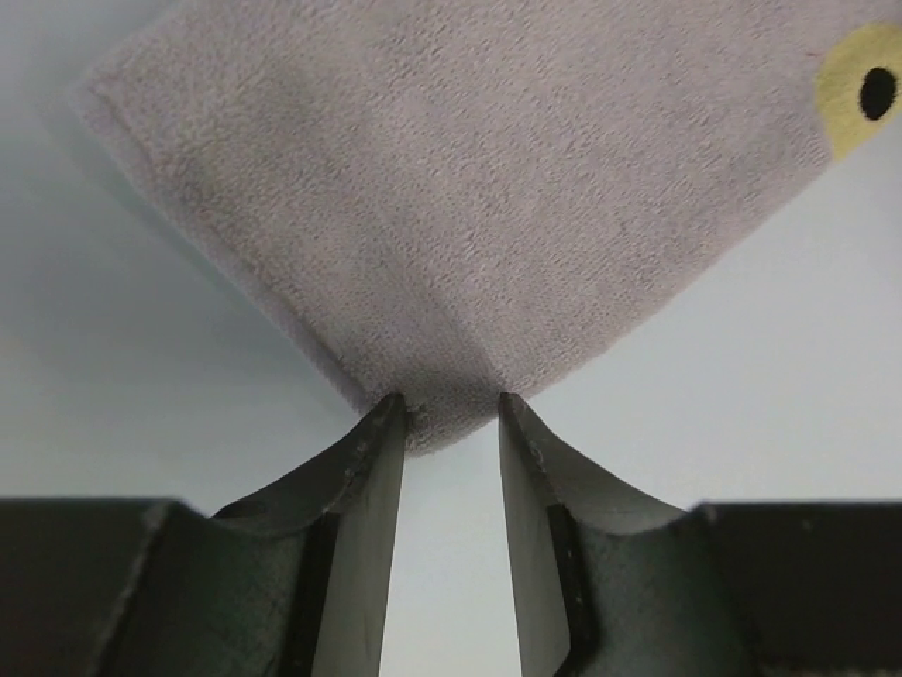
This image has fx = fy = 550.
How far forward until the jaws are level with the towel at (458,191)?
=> 3.6 cm
